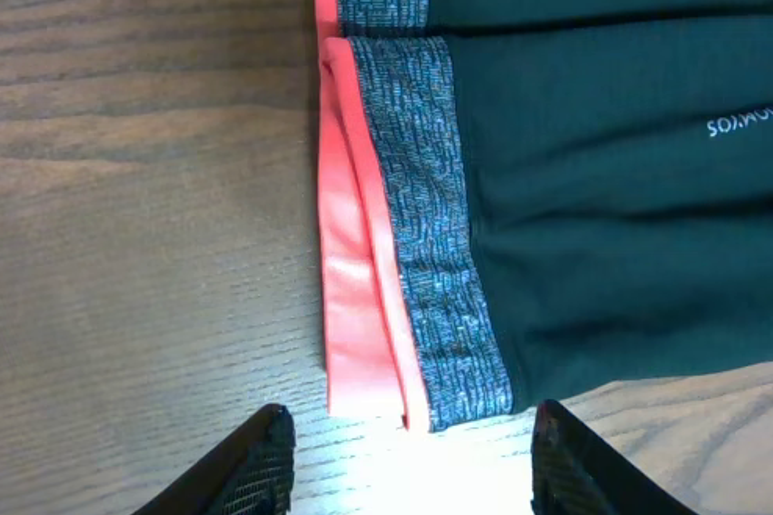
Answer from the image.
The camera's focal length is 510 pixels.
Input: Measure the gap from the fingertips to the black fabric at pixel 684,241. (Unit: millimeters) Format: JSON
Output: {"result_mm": 196}
